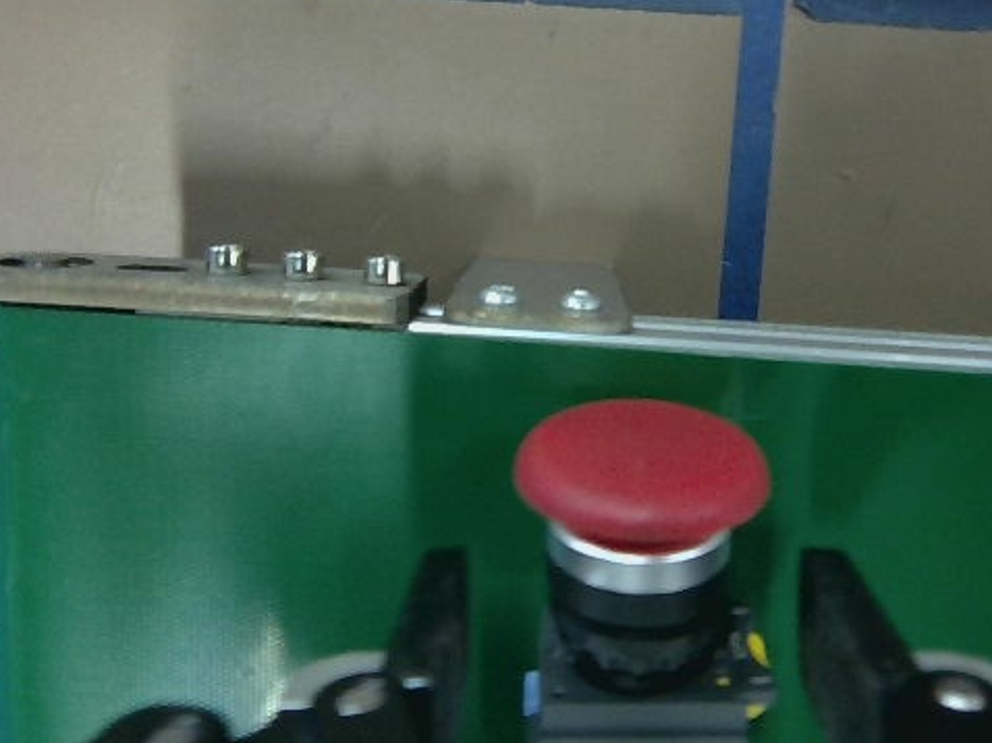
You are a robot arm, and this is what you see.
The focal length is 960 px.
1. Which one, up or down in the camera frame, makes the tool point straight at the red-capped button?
Up.
